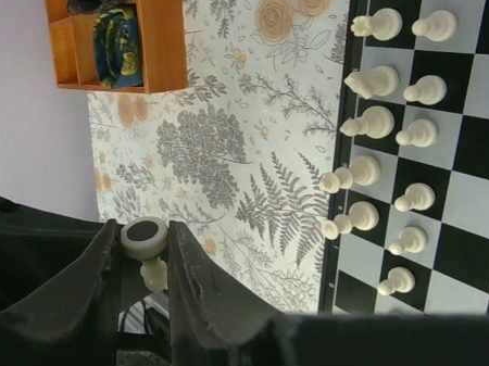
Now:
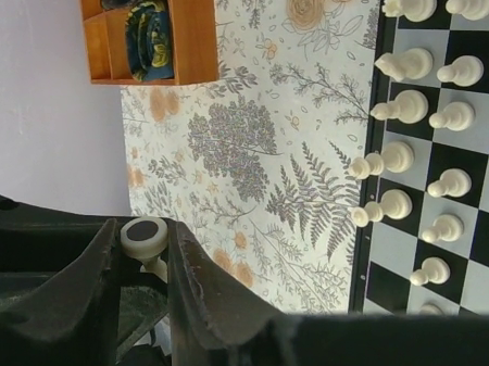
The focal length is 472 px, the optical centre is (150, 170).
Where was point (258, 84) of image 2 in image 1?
[227, 93]
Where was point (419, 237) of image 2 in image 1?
[386, 248]
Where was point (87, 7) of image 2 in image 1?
[53, 9]
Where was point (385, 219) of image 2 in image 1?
[353, 231]
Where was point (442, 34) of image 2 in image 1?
[407, 53]
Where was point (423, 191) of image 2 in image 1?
[389, 203]
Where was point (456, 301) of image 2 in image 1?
[421, 309]
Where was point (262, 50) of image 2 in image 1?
[231, 60]
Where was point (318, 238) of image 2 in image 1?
[287, 245]
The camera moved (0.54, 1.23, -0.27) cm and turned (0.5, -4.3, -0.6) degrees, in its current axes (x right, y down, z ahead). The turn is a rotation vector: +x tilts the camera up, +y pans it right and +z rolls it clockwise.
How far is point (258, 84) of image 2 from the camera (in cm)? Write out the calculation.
Same point in image 1: (227, 93)
Lens distortion: small
Without the rotation = (227, 93) rotated by (-0.5, 4.3, 0.6) degrees = (265, 97)
Shift in y = 97 - 84 = 13 px
Pixels from centre = 97 - 170 = -73 px
Depth = (focal length * move down - pixels from centre * move ahead) / shift = (472 * 1.23 - (-73) * (-0.27)) / 13 = (580.56 - 19.71) / 13 = 560.85 / 13 = 43.1 cm
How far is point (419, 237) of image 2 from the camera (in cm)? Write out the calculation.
Same point in image 1: (386, 248)
Lens distortion: small
Without the rotation = (386, 248) rotated by (-0.5, 4.3, 0.6) degrees = (432, 258)
Shift in y = 258 - 237 = 21 px
Pixels from centre = 258 - 170 = 88 px
Depth = (focal length * move down - pixels from centre * move ahead) / shift = (472 * 1.23 - 88 * (-0.27)) / 21 = (580.56 - (-23.76)) / 21 = 604.32 / 21 = 28.8 cm
